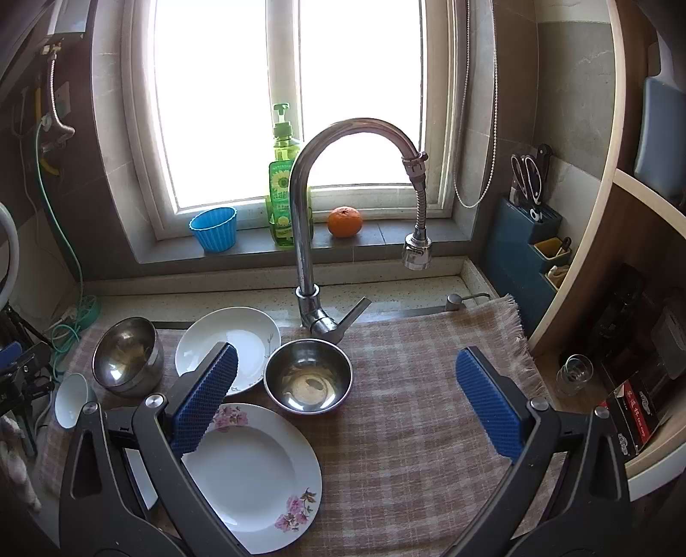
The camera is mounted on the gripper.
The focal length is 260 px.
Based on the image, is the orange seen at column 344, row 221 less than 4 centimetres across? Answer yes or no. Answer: No
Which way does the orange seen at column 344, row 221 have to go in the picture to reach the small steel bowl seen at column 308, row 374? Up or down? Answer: Down
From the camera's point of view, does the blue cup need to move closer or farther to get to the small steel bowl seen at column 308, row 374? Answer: Closer
